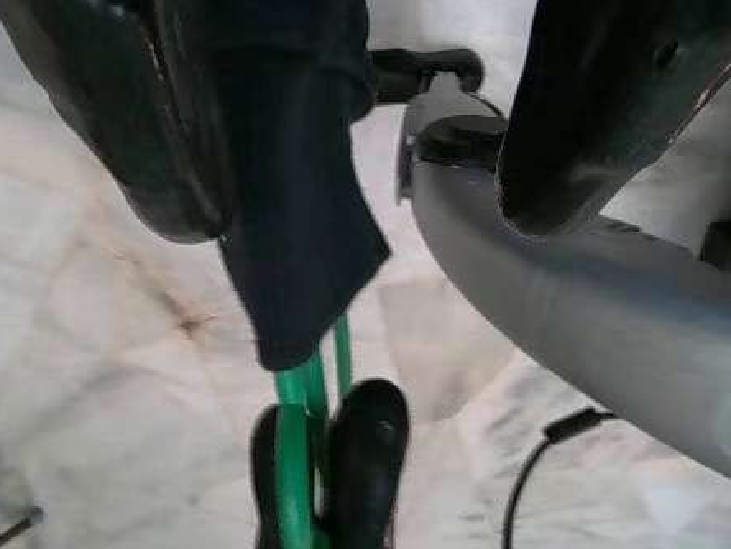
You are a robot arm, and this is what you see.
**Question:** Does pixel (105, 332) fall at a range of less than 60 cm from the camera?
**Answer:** No.

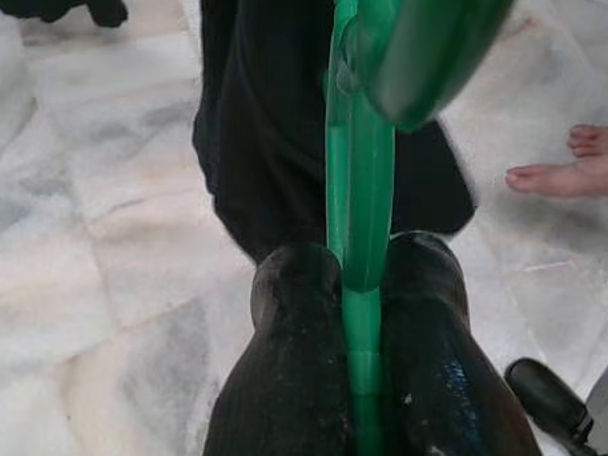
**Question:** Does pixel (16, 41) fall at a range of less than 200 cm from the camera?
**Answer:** Yes.

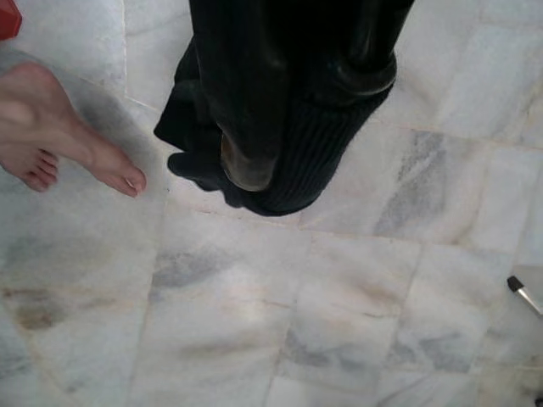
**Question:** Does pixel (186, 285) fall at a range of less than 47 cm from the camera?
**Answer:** No.

